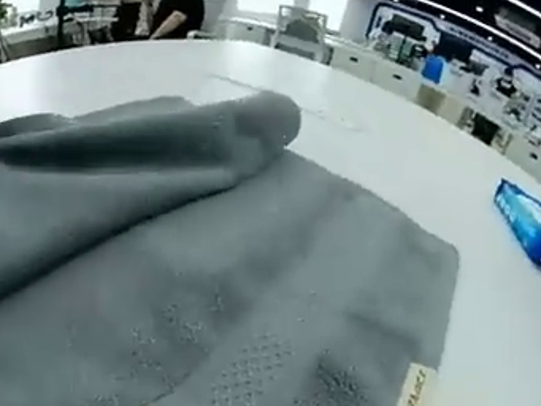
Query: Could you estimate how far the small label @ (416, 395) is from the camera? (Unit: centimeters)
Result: about 13.2 centimeters
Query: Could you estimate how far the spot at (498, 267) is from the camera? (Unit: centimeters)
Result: about 25.3 centimeters
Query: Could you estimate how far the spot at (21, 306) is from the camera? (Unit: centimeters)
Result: about 11.8 centimeters
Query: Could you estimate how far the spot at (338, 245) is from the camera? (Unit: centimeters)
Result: about 21.6 centimeters
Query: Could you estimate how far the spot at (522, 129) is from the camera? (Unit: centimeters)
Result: about 207.4 centimeters
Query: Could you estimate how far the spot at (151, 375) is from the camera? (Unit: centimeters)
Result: about 11.3 centimeters
